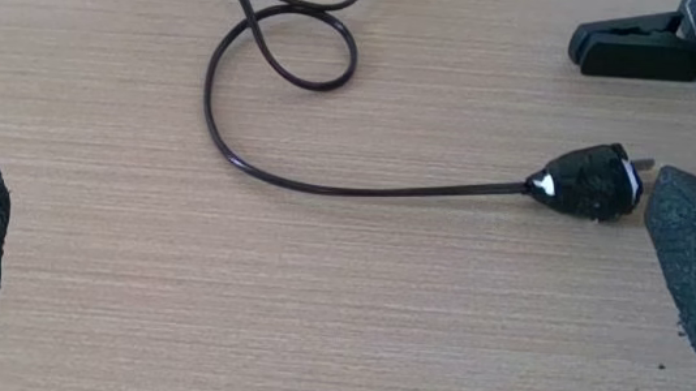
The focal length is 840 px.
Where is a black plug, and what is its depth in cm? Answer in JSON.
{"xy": [585, 181], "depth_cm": 32.7}
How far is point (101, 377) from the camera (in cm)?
29.4
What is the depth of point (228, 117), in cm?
37.7
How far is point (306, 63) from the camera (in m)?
0.400
